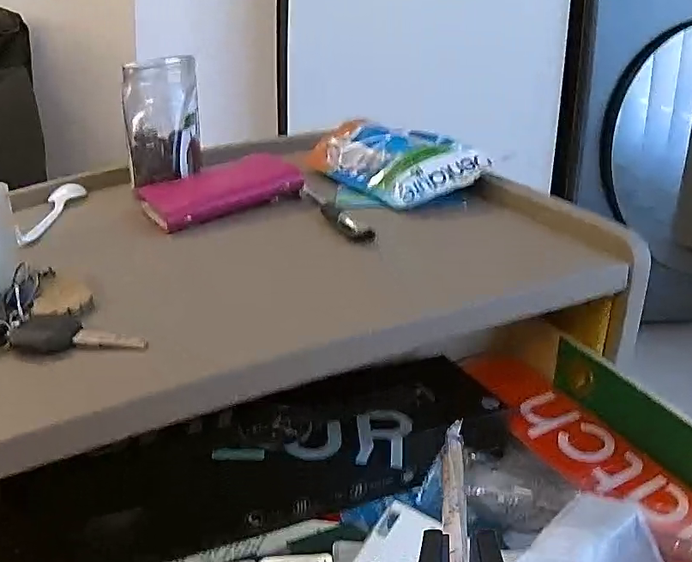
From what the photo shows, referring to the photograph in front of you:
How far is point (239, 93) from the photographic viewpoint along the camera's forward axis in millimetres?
1140

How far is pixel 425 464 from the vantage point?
1.014 ft

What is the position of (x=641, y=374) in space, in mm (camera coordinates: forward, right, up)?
(1054, 528, -159)

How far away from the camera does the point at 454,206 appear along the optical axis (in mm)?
438

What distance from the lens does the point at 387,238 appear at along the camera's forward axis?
1.250 ft

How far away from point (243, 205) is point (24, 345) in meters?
0.200

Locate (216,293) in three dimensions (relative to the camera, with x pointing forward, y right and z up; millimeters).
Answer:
(322, -66, -5)

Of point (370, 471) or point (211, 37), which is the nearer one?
point (370, 471)

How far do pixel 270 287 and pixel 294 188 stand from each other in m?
0.145

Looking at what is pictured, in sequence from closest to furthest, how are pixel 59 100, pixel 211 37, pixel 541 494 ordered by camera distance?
1. pixel 541 494
2. pixel 211 37
3. pixel 59 100

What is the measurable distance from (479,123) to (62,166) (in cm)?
115.8

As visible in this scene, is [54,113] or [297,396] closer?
[297,396]

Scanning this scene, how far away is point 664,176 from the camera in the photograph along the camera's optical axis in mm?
1050

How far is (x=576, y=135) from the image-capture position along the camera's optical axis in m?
1.038

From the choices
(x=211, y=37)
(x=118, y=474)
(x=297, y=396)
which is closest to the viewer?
(x=118, y=474)

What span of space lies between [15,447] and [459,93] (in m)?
0.961

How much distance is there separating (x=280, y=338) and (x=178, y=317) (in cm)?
5.8

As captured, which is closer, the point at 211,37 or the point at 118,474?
the point at 118,474

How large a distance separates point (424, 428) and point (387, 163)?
229 mm

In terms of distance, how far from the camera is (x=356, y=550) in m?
0.243

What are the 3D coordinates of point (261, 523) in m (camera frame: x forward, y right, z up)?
(0.276, -0.041, -0.108)

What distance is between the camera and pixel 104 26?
1501 millimetres

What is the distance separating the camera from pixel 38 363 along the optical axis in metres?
0.266
